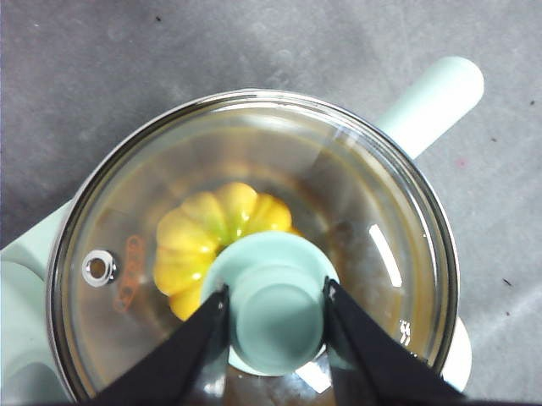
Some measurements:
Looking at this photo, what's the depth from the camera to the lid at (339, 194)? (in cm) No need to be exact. 17
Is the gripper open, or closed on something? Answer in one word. Closed
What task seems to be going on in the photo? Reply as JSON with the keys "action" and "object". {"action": "lifting or placing", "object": "glass lid"}
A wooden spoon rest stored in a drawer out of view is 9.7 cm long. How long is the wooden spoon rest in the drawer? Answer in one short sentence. The wooden spoon rest is 9.7 cm long.
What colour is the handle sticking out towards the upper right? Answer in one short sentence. The handle is pale mint green.
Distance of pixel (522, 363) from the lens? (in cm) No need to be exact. 33
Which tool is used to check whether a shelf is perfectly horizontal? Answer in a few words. A spirit level
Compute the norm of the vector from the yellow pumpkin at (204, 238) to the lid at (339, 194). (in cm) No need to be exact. 6
